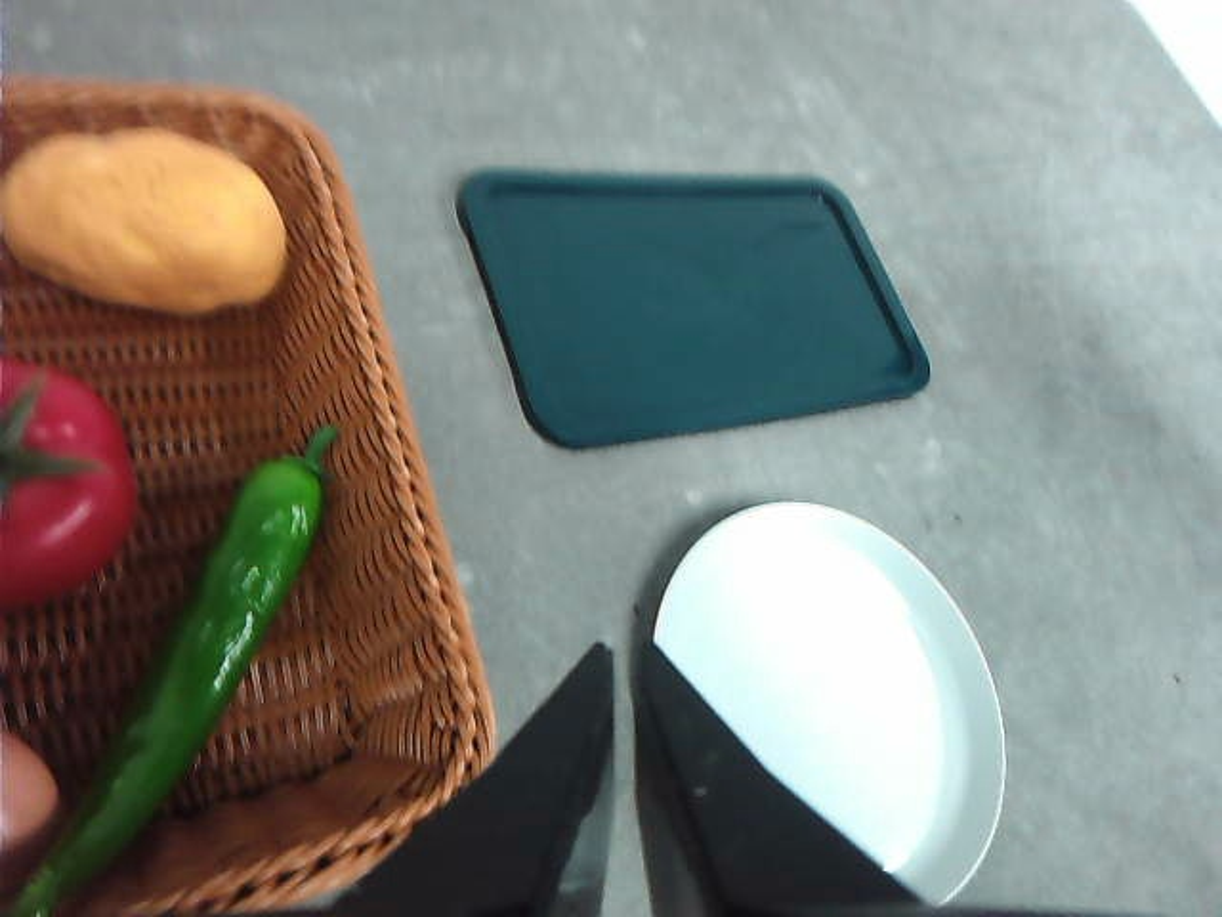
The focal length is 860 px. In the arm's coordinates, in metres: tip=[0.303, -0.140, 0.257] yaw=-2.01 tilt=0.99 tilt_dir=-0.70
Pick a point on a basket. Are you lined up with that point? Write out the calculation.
Basket: at (394, 495)
Going straight down, the gripper lands at: (389, 886)
Gap right in the picture ≈ -0.025 m
Gap up in the picture ≈ 0.114 m
Picture right, in the arm's axes = (cos(yaw), sin(yaw)) = (cos(-2.01), sin(-2.01)) = (-0.425, -0.905)
Picture up, in the arm's axes = (-sin(yaw), cos(yaw)) = (0.905, -0.425)
Move = gap right × picture right + gap up × picture up = -0.025 × (-0.425, -0.905) + 0.114 × (0.905, -0.425) = (0.114, -0.026) m
New position = tip + move = (0.303, -0.140) + (0.114, -0.026) = (0.417, -0.166) m
Distance to move = √(0.114² + (-0.026)²) = 0.117 m
Lined up (within 0.02 m)? 0.117 ≥ 0.02, so no
